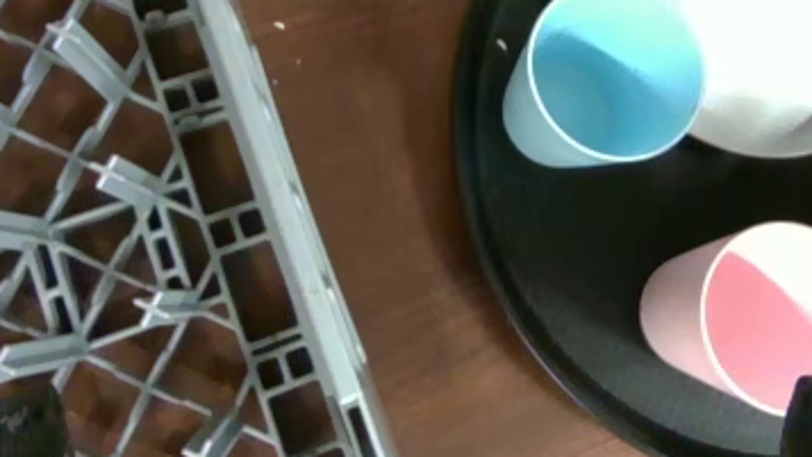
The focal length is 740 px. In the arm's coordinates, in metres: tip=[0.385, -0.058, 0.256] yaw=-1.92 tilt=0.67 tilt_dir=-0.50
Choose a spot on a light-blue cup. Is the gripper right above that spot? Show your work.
Light-blue cup: pixel (603, 92)
Where the gripper would land: (362, 344)
Offset right in the picture ≈ 0.112 m
Offset up in the picture ≈ 0.119 m
Picture right, in the arm's axes = (cos(yaw), sin(yaw)) = (cos(-1.92), sin(-1.92)) = (-0.342, -0.940)
Picture up, in the arm's axes = (-sin(yaw), cos(yaw)) = (0.940, -0.342)
Move = offset right × picture right + offset up × picture up = 0.112 × (-0.342, -0.940) + 0.119 × (0.940, -0.342) = (0.074, -0.146) m
Goal = tip + move = (0.385, -0.058) + (0.074, -0.146) = (0.459, -0.204) m
Distance to move = √(0.074² + (-0.146)²) = 0.164 m
Lined up (within 0.02 m)? 0.164 ≥ 0.02, so no
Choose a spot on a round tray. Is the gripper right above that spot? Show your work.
Round tray: pixel (578, 228)
Where the gripper would land: (362, 344)
Offset right in the picture ≈ 0.108 m
Offset up in the picture ≈ 0.057 m
Picture right, in the arm's axes = (cos(yaw), sin(yaw)) = (cos(-1.92), sin(-1.92)) = (-0.342, -0.940)
Picture up, in the arm's axes = (-sin(yaw), cos(yaw)) = (0.940, -0.342)
Move = offset right × picture right + offset up × picture up = 0.108 × (-0.342, -0.940) + 0.057 × (0.940, -0.342) = (0.017, -0.121) m
Goal = tip + move = (0.385, -0.058) + (0.017, -0.121) = (0.402, -0.179) m
Distance to move = √(0.017² + (-0.121)²) = 0.122 m
Lined up (within 0.02 m)? 0.122 ≥ 0.02, so no
